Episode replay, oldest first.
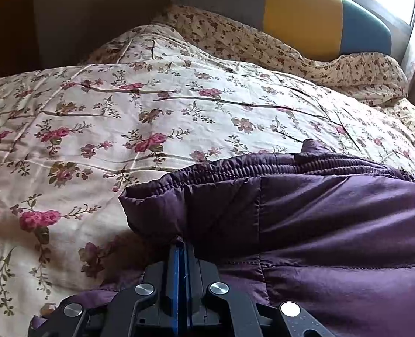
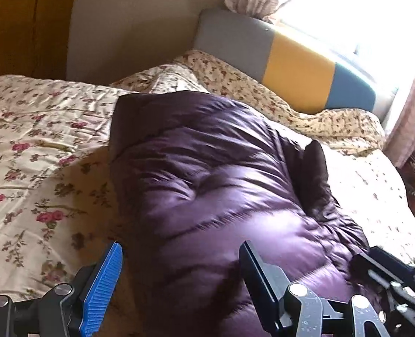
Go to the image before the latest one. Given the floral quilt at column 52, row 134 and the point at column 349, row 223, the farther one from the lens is the floral quilt at column 52, row 134.
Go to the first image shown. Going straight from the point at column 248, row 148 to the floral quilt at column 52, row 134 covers 19 centimetres.
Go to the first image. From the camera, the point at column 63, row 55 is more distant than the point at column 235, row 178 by 98 centimetres.
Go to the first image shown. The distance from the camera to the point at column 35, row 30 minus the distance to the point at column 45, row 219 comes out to 84 centimetres.
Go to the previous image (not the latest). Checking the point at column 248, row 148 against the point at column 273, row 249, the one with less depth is the point at column 273, row 249.
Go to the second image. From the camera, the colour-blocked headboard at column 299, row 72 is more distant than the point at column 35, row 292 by 90 centimetres.
